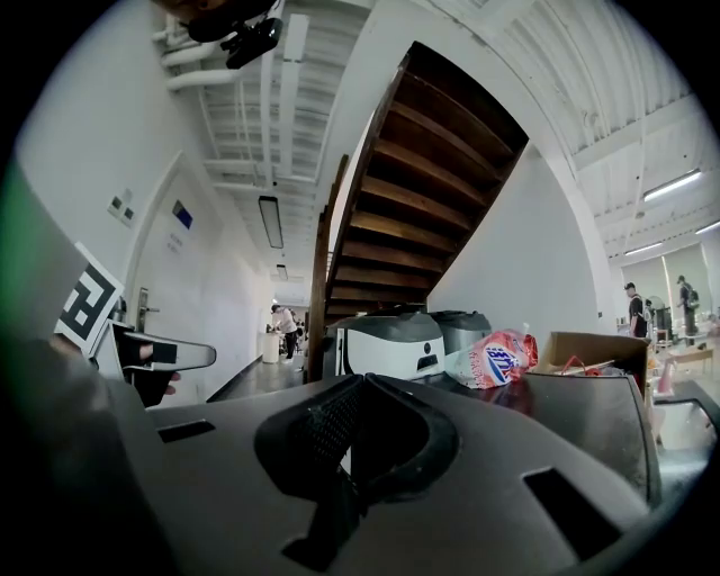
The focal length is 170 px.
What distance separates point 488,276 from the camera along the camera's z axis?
1422mm

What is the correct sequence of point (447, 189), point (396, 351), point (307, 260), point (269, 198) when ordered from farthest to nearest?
point (307, 260)
point (269, 198)
point (447, 189)
point (396, 351)

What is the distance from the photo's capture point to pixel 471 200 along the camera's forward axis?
1.328m

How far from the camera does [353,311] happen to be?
7.003 feet

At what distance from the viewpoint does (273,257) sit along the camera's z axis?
4008 mm

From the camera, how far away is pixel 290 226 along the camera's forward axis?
110.71 inches

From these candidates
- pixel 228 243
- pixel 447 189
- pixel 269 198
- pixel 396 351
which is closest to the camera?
pixel 396 351

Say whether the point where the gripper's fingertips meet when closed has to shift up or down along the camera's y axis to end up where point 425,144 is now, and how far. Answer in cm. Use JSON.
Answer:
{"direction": "up", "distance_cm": 111.1}

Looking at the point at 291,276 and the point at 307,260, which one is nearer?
the point at 307,260

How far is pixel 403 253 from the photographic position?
170.5 centimetres

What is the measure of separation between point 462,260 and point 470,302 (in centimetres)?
46.3

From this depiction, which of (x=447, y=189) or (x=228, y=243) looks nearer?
(x=447, y=189)

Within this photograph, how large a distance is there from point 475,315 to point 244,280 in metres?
3.625

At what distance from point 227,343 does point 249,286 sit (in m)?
1.381

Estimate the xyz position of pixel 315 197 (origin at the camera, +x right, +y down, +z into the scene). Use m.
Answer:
(-0.608, -1.196, 2.059)

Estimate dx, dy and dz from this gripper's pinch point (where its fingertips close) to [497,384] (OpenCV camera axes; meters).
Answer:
(0.386, 0.215, 0.259)

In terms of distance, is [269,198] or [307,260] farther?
[307,260]

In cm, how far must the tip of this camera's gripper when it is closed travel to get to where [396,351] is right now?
64.3

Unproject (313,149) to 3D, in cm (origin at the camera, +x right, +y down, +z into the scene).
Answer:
(-48.8, -140.2, 141.0)

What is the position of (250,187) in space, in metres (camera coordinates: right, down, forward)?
(-1.204, -1.092, 1.500)

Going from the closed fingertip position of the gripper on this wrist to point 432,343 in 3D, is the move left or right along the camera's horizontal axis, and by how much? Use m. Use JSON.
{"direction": "right", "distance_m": 0.359}

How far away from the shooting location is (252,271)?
11.150ft

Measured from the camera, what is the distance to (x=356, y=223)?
51.61 inches

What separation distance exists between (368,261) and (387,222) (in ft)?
1.411

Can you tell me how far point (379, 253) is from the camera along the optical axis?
1.607 metres

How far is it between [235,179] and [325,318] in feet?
6.697

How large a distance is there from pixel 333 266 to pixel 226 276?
5.956 feet
